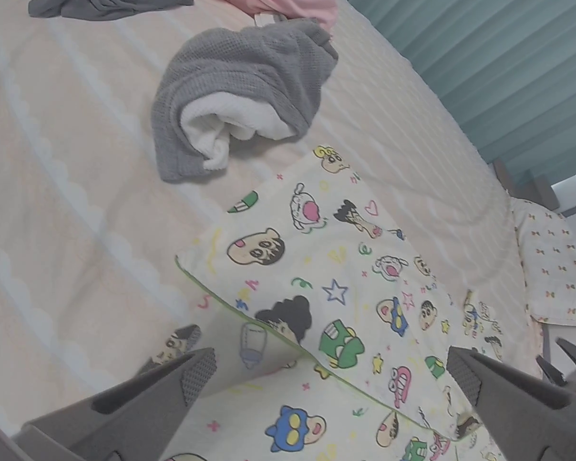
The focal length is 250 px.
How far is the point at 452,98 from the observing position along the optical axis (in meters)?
1.096

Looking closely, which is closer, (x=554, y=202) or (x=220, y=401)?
(x=220, y=401)

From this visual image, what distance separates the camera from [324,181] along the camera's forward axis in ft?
0.947

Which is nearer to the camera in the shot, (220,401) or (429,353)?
(220,401)

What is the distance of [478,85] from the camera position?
0.967 m

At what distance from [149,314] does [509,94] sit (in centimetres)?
167.6

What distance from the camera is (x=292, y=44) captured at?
210 millimetres

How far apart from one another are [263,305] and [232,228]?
72mm

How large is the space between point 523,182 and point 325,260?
5.946 ft

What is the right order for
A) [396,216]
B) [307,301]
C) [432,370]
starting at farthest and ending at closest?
[396,216], [432,370], [307,301]

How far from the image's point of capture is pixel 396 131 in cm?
48.3

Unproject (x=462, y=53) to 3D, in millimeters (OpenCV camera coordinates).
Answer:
(862, -938, 901)

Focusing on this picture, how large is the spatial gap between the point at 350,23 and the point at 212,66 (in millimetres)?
822

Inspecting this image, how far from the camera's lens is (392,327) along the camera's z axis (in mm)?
255

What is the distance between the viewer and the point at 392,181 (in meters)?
0.386

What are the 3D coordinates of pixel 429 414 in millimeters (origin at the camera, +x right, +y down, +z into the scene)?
(171, 238, 235)

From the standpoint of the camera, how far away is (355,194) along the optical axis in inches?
11.98

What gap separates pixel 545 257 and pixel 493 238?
44.3cm

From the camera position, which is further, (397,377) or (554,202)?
(554,202)

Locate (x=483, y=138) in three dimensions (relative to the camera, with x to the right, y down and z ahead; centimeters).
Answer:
(116.5, -57.2, 115.0)

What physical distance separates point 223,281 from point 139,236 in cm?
7.5

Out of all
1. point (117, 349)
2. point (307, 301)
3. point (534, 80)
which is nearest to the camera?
point (117, 349)

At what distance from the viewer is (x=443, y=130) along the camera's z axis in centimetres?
71.6
